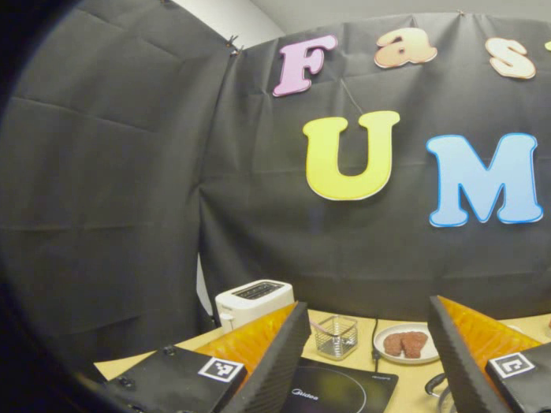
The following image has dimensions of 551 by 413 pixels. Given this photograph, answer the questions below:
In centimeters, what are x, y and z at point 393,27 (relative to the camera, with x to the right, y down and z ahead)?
(42.0, -88.0, 73.7)

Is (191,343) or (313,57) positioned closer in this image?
(191,343)

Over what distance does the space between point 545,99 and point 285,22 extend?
96.64 inches

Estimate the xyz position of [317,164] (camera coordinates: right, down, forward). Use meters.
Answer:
(0.141, -0.166, 0.854)

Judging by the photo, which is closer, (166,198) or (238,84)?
(166,198)

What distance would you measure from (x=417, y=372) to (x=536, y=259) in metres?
0.502

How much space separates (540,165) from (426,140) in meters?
0.394

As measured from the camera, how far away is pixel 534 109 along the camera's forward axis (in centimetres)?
42.4

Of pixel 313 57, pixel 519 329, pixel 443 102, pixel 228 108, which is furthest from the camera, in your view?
pixel 228 108

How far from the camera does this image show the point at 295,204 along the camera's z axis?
892mm

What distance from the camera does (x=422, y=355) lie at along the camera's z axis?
17.59 inches

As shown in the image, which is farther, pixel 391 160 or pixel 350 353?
pixel 391 160

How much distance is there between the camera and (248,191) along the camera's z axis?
1004mm

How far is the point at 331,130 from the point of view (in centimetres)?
83.7

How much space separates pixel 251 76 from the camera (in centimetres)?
112.3

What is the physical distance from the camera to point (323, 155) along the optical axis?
2.771 feet

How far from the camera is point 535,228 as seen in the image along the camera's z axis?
1.393ft

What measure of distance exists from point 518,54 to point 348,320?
1215 mm

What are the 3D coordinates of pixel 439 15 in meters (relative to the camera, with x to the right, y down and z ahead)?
(0.601, -0.963, 0.612)

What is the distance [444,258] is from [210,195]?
958mm

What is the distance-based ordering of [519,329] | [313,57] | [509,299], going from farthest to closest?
[313,57] → [509,299] → [519,329]

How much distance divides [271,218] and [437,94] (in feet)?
2.554

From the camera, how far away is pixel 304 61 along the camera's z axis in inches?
37.75
